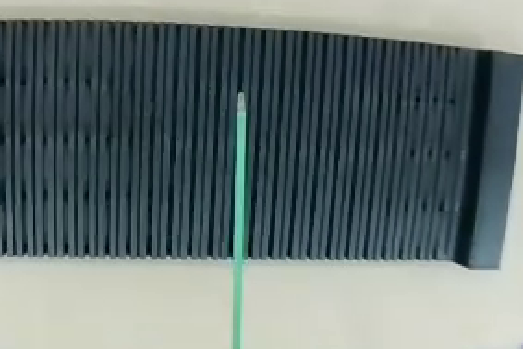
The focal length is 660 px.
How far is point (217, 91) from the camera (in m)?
0.48
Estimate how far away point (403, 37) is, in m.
0.51
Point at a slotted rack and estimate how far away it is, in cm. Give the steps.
Position in the image: (58, 141)
Edges: (204, 259), (206, 26)
Span in the image = sqrt((206 - 204)**2 + (259 - 26)**2) = 233 px
Real span ~ 17.7 cm
Depth = focal length * real span / span in the image = 660 * 17.7 / 233 = 50.1 cm
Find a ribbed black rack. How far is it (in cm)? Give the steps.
Position in the image: (95, 141)
Edges: (204, 258), (207, 25)
Span in the image = sqrt((207 - 204)**2 + (258 - 25)**2) = 233 px
Real span ~ 17.6 cm
Depth = focal length * real span / span in the image = 660 * 17.6 / 233 = 49.9 cm
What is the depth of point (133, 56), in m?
0.47
